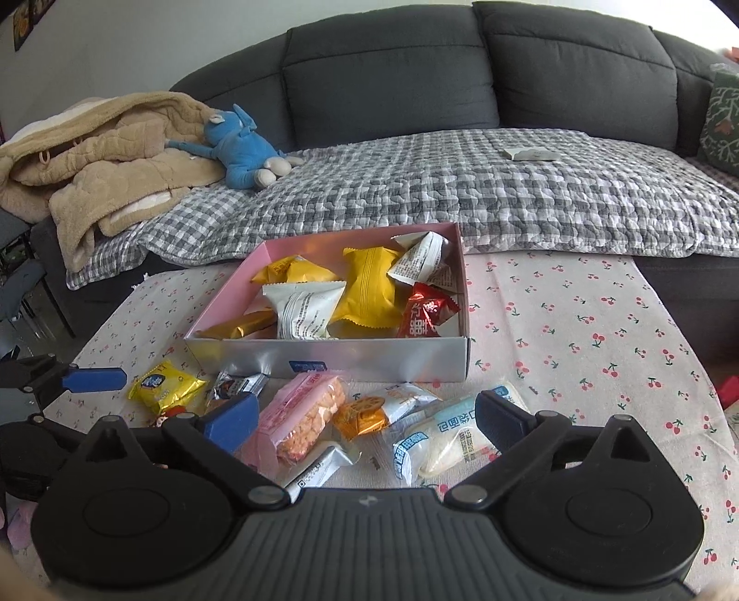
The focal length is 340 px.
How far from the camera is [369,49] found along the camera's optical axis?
716 mm

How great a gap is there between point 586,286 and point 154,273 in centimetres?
68.1

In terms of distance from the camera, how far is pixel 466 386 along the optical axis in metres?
0.248

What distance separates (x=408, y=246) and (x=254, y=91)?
2.809 ft

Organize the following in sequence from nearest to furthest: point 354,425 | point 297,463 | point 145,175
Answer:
point 297,463, point 354,425, point 145,175

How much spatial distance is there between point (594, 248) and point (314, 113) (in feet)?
2.517

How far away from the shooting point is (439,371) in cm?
24.7

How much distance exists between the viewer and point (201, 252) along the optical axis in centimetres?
52.1

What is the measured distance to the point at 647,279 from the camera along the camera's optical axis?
12.91 inches

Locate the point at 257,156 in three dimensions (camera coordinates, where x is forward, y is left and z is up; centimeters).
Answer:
(71.3, 25.2, 36.6)

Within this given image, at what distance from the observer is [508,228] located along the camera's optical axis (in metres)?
0.370

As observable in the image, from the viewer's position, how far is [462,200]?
39.6 centimetres

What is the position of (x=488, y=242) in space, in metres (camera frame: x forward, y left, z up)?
(0.379, -0.143, 0.084)

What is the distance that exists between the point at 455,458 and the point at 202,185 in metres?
0.839

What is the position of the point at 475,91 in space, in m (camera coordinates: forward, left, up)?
(0.706, -0.278, 0.561)

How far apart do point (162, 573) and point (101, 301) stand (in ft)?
3.066

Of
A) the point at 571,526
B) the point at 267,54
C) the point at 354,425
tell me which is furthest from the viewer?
the point at 267,54

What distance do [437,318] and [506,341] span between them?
6.7 centimetres

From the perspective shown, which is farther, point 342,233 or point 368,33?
point 368,33

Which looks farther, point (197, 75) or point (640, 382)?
point (197, 75)

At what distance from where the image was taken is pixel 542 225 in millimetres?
356

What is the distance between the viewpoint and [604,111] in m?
0.593

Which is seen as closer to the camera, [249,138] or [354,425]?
[354,425]
